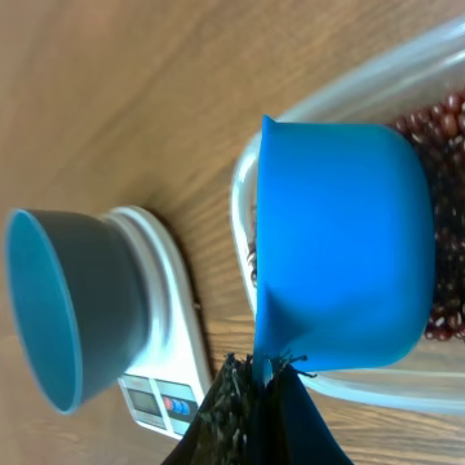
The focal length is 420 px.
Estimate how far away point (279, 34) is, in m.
0.253
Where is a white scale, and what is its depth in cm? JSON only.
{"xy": [164, 381], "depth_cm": 37.2}
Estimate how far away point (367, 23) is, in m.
0.212
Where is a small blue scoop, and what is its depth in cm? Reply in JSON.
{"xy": [342, 208], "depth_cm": 11.3}
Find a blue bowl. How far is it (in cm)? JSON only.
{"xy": [79, 297], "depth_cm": 28.0}
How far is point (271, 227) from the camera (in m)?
0.110
